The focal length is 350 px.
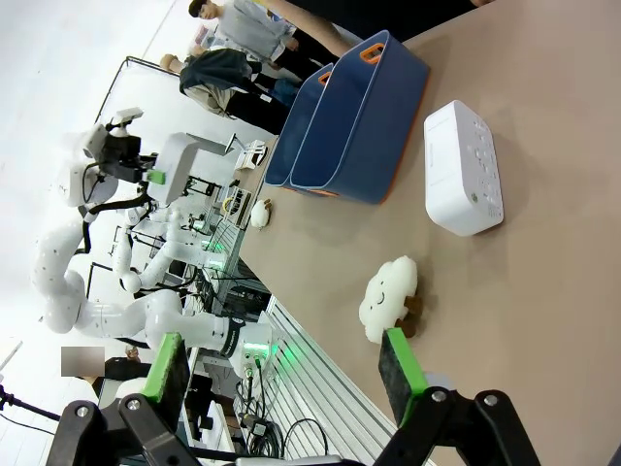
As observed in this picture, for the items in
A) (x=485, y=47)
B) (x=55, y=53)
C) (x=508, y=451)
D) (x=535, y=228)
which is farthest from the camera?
(x=55, y=53)

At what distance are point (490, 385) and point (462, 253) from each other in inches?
5.69

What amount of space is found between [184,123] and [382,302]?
358.9cm

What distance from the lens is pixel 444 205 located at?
305mm

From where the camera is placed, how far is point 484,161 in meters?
0.32

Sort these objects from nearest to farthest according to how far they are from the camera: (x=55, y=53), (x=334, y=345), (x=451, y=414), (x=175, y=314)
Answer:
(x=451, y=414), (x=334, y=345), (x=175, y=314), (x=55, y=53)

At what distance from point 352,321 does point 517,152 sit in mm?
316

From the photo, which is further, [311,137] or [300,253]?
[300,253]

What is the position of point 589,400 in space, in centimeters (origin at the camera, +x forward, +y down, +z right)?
(18.1, 11.9, 20.7)

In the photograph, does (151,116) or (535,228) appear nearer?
(535,228)

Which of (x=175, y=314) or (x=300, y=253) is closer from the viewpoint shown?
(x=300, y=253)

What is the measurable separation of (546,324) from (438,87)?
381 millimetres

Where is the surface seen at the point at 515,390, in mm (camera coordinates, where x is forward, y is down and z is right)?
(244, 128, 174)

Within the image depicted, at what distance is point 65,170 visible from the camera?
2.093 ft

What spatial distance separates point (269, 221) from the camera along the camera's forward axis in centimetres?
102.9

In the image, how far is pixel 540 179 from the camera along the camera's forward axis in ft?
0.93

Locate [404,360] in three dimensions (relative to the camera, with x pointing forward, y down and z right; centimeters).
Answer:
(11.4, 4.2, 3.2)

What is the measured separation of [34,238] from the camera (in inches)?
149.51

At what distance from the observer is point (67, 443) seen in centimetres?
6.9

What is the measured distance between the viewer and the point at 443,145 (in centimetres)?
32.6

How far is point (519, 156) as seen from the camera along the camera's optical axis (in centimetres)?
31.4

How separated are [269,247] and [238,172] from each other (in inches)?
94.99

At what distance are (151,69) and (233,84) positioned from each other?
3.610 feet
